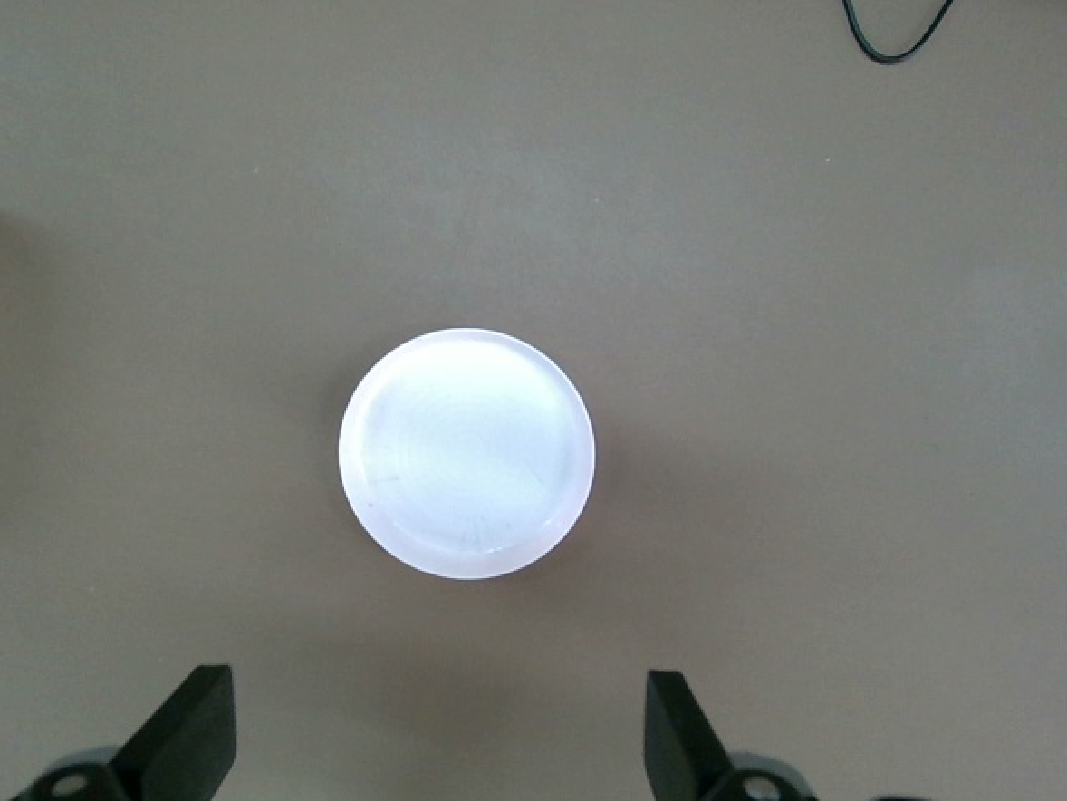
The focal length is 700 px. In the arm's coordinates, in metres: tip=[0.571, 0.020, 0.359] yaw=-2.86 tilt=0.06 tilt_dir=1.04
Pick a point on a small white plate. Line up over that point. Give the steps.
Small white plate: pixel (464, 439)
Going straight down, the gripper lands at: (492, 437)
Error right in the image ~ -0.020 m
Error up in the image ~ -0.001 m
Image right, in the arm's axes = (cos(yaw), sin(yaw)) = (cos(-2.86), sin(-2.86)) = (-0.961, -0.278)
Image up, in the arm's axes = (-sin(yaw), cos(yaw)) = (0.278, -0.961)
Move = error right * image right + error up * image up = -0.020 * (-0.961, -0.278) + (-0.001) * (0.278, -0.961) = (0.019, 0.007) m
Goal = tip + move = (0.571, 0.020) + (0.019, 0.007) = (0.590, 0.027) m
Length of the move = sqrt(0.019**2 + 0.007**2) = 0.02025 m
Already lined up (within 0.02 m)? 0.02025 >= 0.02, so no
